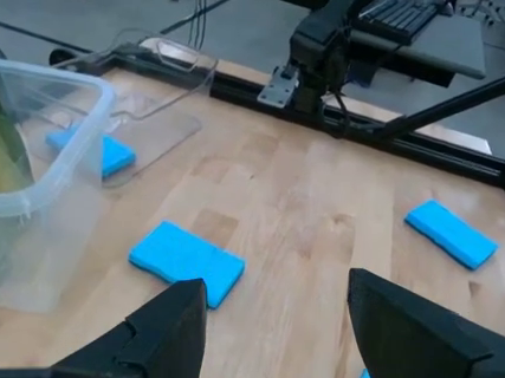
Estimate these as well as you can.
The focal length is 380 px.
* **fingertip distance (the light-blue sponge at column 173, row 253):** 29.3 centimetres
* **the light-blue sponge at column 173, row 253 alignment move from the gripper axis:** left by 7.8 centimetres, down by 11.4 centimetres
